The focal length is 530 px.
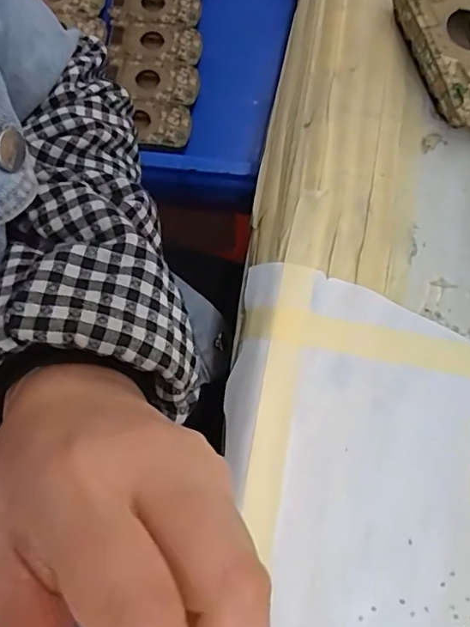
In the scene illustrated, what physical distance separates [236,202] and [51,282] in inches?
13.93

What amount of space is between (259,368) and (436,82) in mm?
172

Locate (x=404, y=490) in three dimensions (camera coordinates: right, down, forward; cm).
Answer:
(7.0, 7.0, 22.8)

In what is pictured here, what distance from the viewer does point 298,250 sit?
0.249 metres

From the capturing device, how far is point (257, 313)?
25.0 centimetres

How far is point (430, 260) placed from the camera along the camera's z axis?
0.840 feet

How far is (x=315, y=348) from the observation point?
0.239 meters

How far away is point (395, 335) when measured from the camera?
0.244 meters

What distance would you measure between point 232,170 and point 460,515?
32.2cm

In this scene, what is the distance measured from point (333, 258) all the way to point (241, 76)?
383 mm

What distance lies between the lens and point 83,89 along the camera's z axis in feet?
0.917

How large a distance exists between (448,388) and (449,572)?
71 mm

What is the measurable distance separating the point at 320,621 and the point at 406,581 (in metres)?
0.037

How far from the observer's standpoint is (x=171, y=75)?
0.525 meters

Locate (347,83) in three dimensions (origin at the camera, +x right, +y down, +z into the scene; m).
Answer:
(0.061, -0.125, 0.271)

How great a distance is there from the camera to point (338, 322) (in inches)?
9.55

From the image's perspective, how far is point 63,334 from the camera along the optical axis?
0.187 m

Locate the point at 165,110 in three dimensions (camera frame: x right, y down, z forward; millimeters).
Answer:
(-70, -209, 513)
